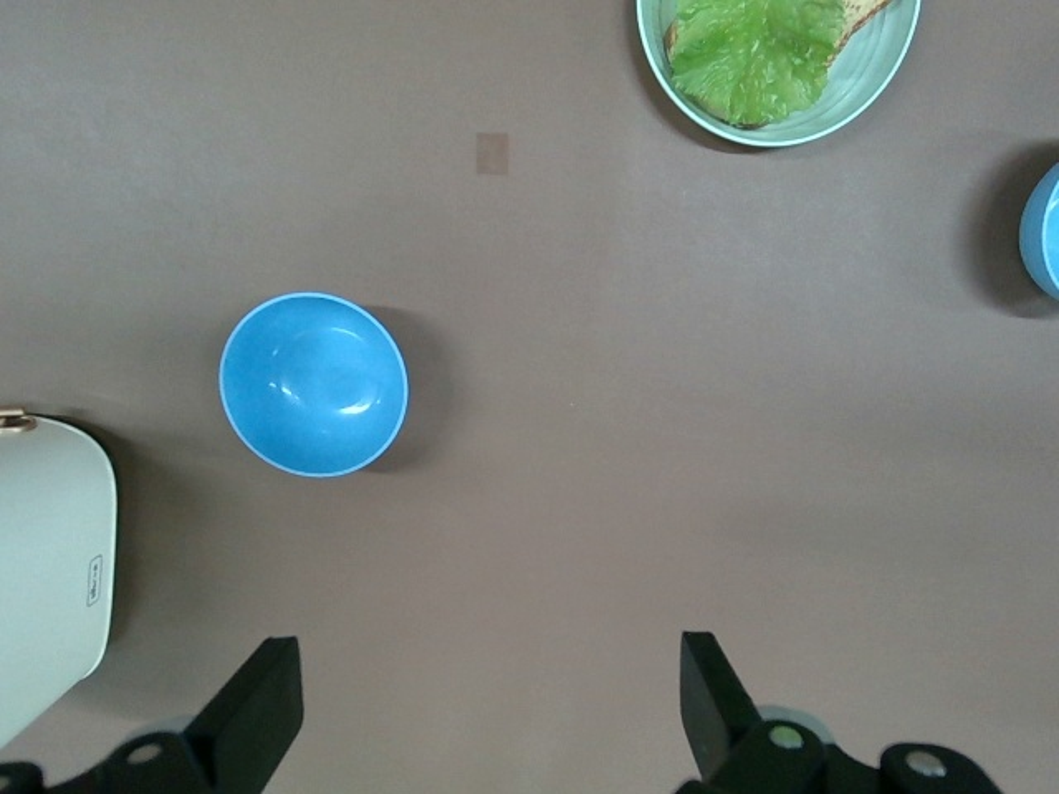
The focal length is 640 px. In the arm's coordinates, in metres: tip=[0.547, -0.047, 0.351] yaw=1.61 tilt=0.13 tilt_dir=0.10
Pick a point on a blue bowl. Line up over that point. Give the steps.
Blue bowl: at (315, 379)
Going straight down, the gripper lands at: (517, 383)
Gap right in the image ≈ -0.159 m
Gap up in the image ≈ 0.008 m
Image right, in the arm's axes = (cos(yaw), sin(yaw)) = (cos(1.61), sin(1.61)) = (-0.039, 0.999)
Image up, in the arm's axes = (-sin(yaw), cos(yaw)) = (-0.999, -0.039)
Move = gap right × image right + gap up × image up = -0.159 × (-0.039, 0.999) + 0.008 × (-0.999, -0.039) = (-0.002, -0.159) m
Target = tip + move = (0.547, -0.047) + (-0.002, -0.159) = (0.545, -0.206) m
Length of the move = √((-0.002)² + (-0.159)²) = 0.159 m
Lined up before moving (within 0.02 m)? 0.159 ≥ 0.02, so no
